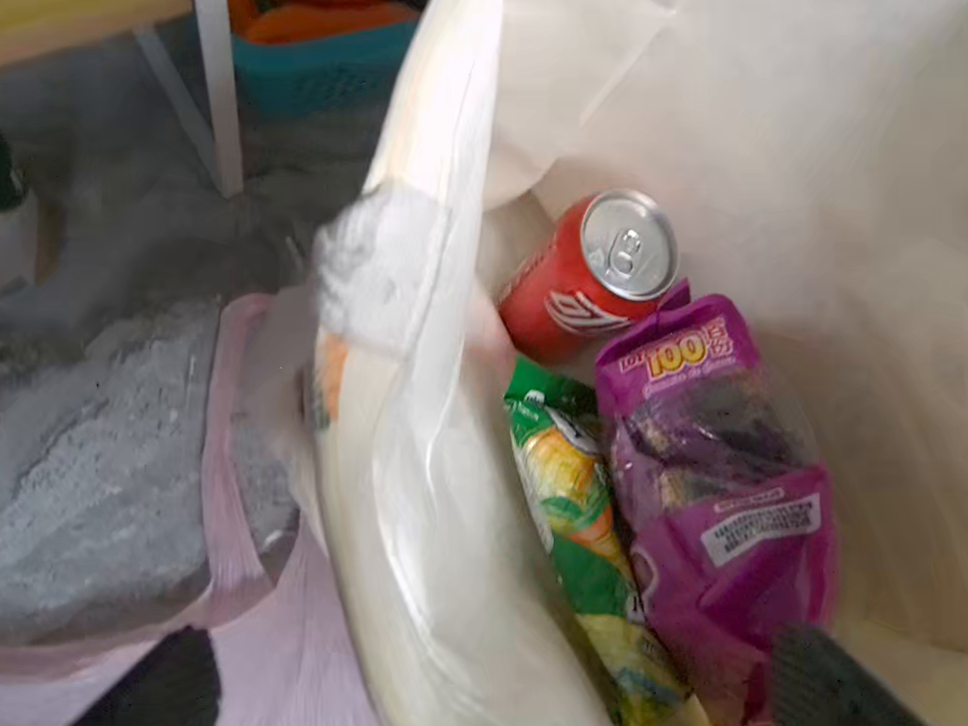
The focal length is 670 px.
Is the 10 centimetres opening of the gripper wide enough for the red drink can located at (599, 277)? Yes
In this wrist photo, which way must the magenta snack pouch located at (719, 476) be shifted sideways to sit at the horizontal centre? Left
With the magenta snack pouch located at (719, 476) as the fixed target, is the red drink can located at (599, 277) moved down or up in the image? Down
